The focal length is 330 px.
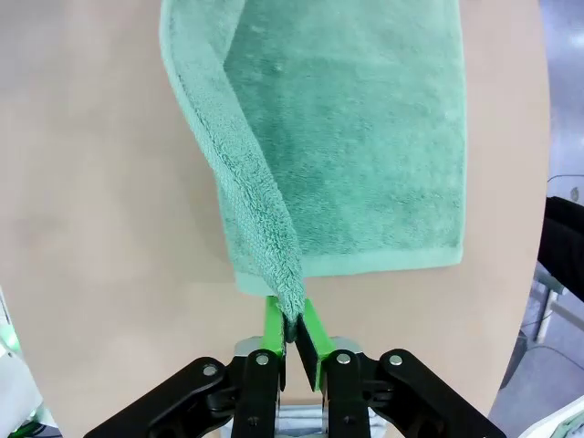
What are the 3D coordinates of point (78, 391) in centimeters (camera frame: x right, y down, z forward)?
(-24.6, 18.8, 28.6)

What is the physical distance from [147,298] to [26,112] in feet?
0.687

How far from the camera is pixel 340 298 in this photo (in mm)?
286

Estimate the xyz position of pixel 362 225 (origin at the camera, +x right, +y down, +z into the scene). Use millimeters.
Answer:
(58, 0, 272)

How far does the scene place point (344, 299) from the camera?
287 millimetres

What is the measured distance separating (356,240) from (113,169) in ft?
0.694

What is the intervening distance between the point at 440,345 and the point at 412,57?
285 mm

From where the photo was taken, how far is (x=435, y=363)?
31.9 centimetres

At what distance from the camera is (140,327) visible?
27.5 cm

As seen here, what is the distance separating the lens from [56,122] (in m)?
0.225

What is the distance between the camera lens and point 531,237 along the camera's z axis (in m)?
0.299

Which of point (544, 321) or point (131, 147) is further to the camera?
point (544, 321)

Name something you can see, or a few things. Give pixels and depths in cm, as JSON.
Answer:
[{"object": "towel", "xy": [355, 137], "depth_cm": 25.4}]

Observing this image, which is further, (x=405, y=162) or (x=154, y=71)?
(x=405, y=162)

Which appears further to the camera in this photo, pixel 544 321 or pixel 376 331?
pixel 544 321

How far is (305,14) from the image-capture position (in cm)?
22.6

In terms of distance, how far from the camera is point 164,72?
22.9cm

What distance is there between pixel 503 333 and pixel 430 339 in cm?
10.9
